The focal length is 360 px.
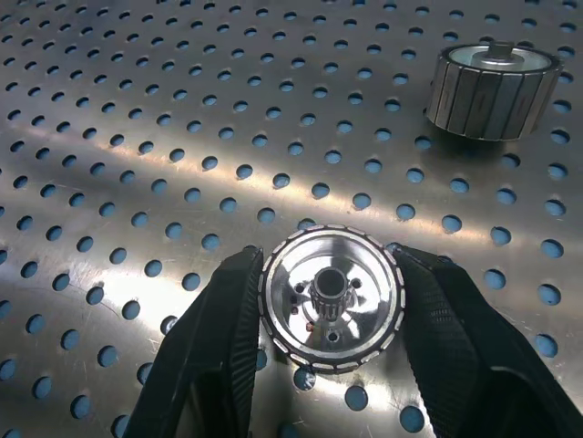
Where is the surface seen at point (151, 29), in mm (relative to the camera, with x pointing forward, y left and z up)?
(200, 74, 105)

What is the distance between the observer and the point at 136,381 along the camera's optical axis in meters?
0.112

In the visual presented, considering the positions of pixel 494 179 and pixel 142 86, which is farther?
pixel 142 86

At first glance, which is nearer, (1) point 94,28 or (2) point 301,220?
(2) point 301,220

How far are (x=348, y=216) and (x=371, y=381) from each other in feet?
0.183

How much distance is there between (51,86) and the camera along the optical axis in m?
0.187

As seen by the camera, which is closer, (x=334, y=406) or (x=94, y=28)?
(x=334, y=406)

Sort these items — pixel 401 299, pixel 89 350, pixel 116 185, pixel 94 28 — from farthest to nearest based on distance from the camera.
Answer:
1. pixel 94 28
2. pixel 116 185
3. pixel 89 350
4. pixel 401 299

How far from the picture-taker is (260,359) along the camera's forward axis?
0.107 m

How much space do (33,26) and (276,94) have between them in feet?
0.546

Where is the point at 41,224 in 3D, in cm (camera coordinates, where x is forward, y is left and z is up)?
(14.6, 9.9, -0.3)

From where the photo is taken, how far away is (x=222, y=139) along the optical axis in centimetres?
15.6

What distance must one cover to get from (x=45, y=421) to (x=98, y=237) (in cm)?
6.2

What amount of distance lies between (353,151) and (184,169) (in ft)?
0.231

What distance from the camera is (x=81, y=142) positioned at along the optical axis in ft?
0.542

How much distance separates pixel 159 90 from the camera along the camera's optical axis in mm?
175

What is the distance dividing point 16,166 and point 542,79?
211mm

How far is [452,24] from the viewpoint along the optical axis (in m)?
0.178

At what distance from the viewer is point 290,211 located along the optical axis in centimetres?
13.6

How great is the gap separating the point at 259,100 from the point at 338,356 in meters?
0.117

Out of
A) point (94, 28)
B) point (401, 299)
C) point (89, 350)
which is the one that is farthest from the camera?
point (94, 28)

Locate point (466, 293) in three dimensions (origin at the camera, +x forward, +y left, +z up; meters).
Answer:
(0.072, -0.037, -0.016)

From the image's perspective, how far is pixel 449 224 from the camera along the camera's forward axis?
0.417 feet
